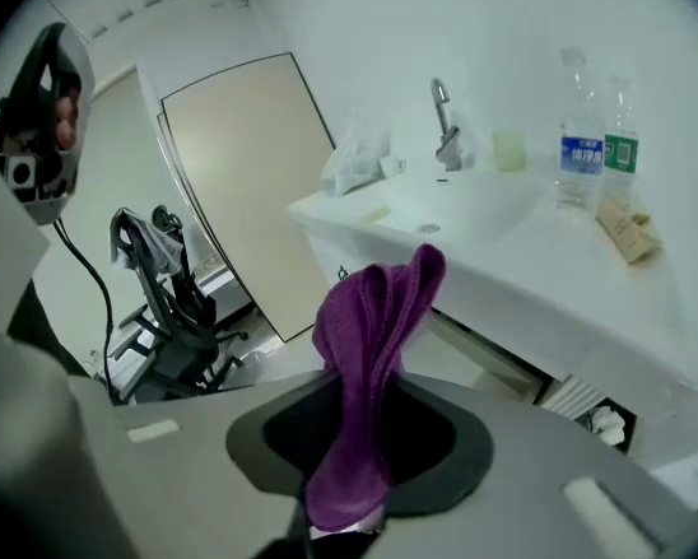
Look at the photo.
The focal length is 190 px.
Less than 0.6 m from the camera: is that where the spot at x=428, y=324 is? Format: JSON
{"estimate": true}

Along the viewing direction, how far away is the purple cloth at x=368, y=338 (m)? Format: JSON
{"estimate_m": 0.09}

